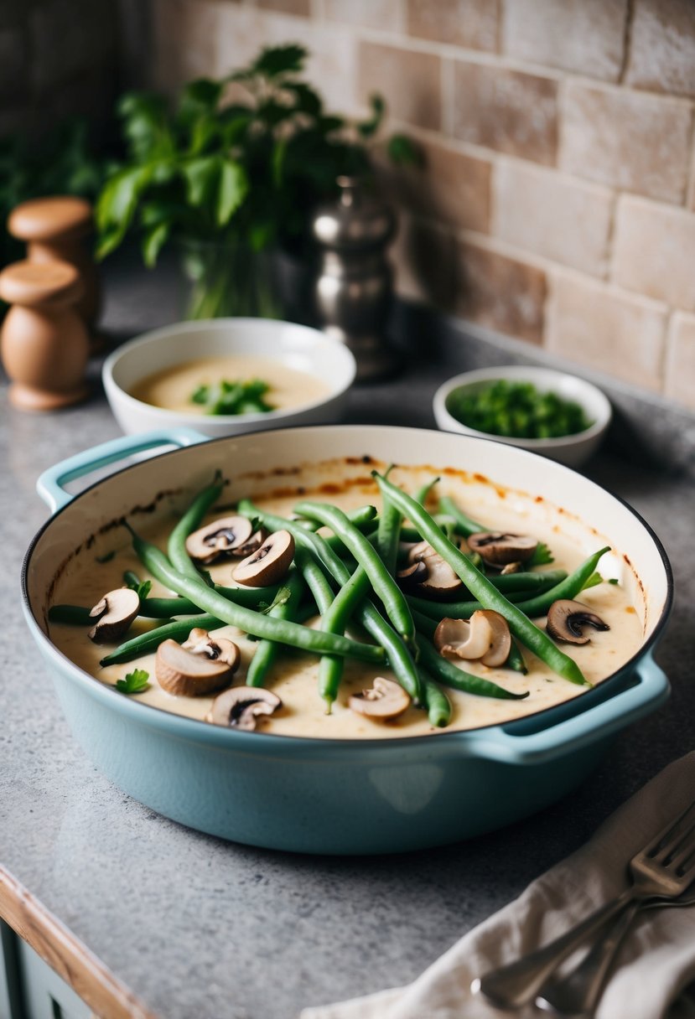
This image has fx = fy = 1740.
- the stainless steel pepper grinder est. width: 0.05 m.
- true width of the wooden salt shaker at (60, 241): 0.05 m.
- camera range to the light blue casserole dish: 0.74 m.
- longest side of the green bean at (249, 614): 0.14 m.
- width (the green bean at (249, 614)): 0.01 m.
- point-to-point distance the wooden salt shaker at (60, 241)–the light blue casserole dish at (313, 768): 0.56 m.
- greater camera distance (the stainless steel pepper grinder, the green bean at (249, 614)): The stainless steel pepper grinder.
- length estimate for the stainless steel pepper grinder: 0.14 m.
